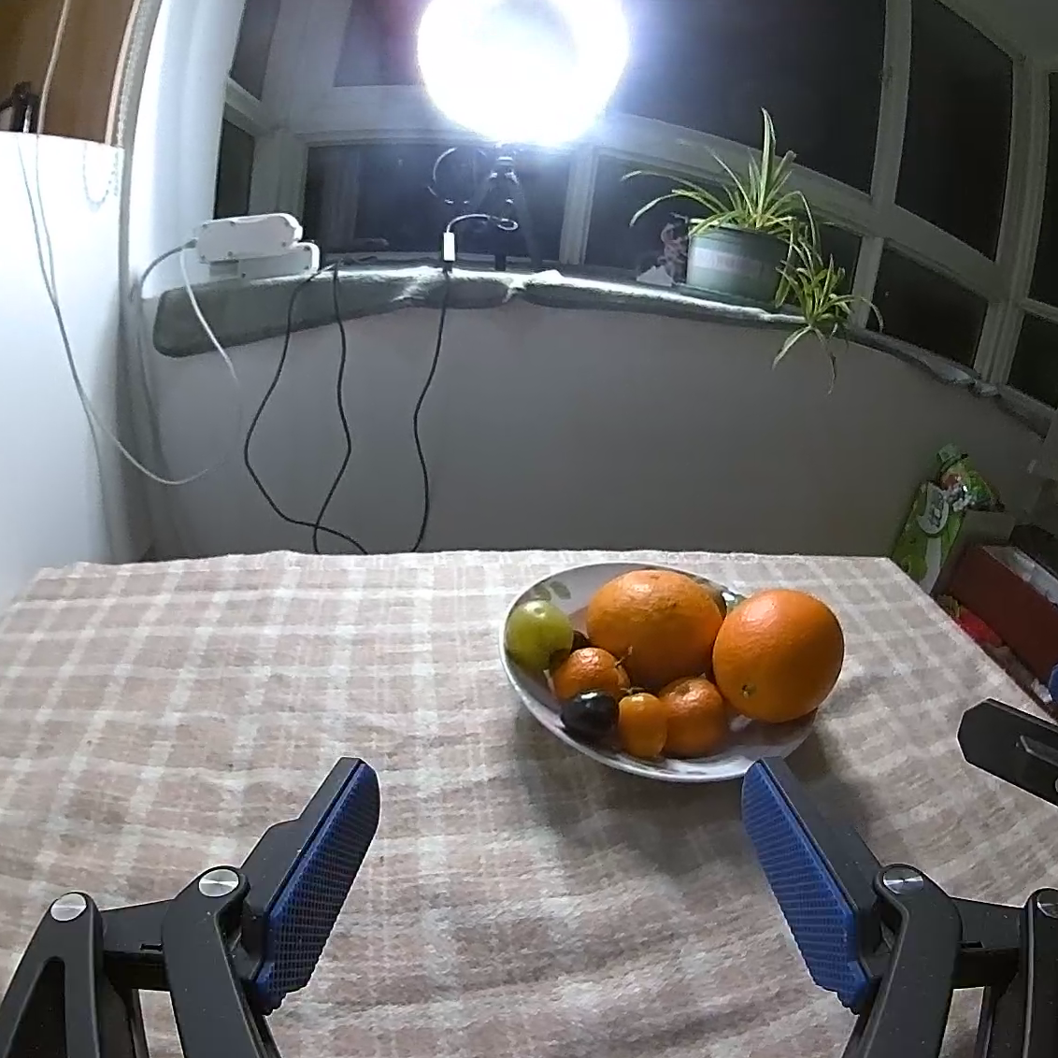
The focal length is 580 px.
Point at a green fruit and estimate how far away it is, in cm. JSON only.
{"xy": [537, 629], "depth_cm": 28.1}
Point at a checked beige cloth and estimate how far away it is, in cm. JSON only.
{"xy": [559, 975], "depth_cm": 18.7}
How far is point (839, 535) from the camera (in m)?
0.882
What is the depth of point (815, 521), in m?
0.854
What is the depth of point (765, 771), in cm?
10.9
